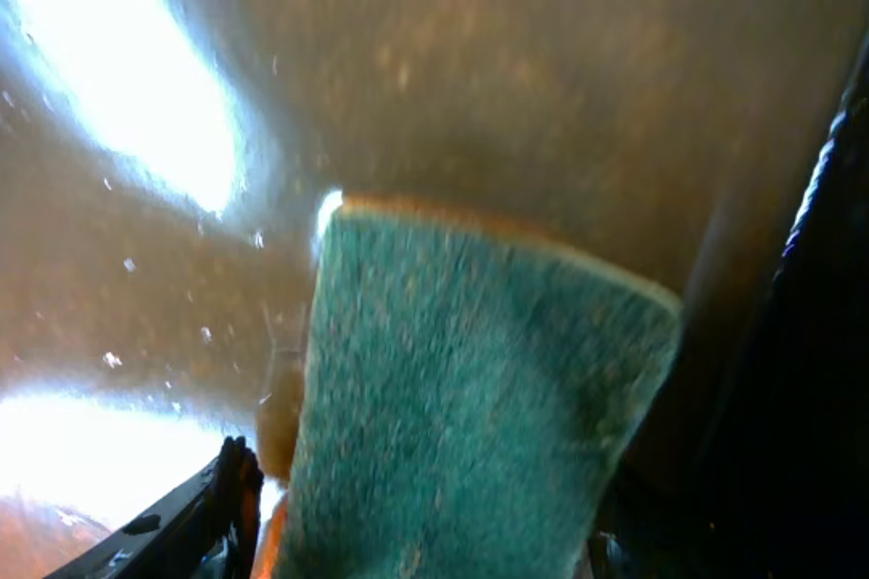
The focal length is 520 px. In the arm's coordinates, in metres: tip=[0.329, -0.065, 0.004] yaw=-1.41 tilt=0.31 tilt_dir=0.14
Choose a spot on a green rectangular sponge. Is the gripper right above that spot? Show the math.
Green rectangular sponge: at (467, 401)
Going straight down, the gripper lands at: (417, 475)
Gap right in the image ≈ 0.007 m
Gap up in the image ≈ 0.018 m
Image right, in the arm's axes = (cos(yaw), sin(yaw)) = (cos(-1.41), sin(-1.41)) = (0.160, -0.987)
Image up, in the arm's axes = (-sin(yaw), cos(yaw)) = (0.987, 0.160)
Move = gap right * image right + gap up * image up = 0.007 * (0.160, -0.987) + 0.018 * (0.987, 0.160) = (0.019, -0.004) m
New position = tip + move = (0.329, -0.065) + (0.019, -0.004) = (0.348, -0.069) m
Length of the move = sqrt(0.019^2 + (-0.004)^2) = 0.019 m
Lined up (within 0.02 m)? 0.019 < 0.02, so yes
